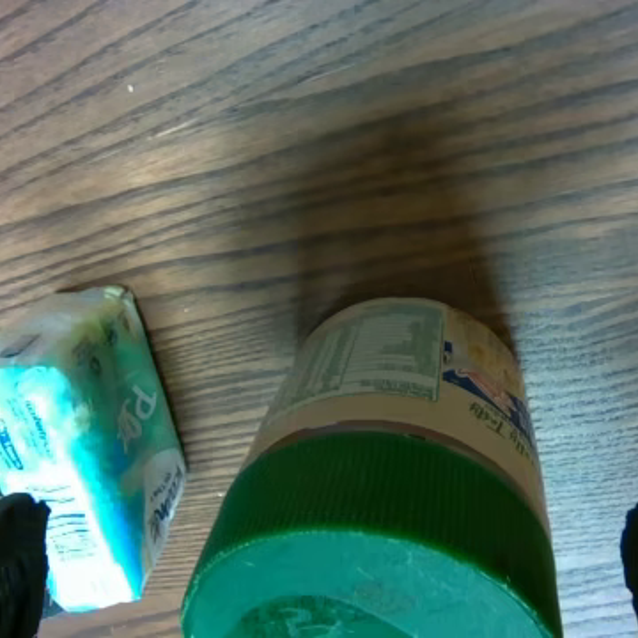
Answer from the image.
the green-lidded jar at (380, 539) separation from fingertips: 0.017 m
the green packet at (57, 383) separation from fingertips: 0.077 m
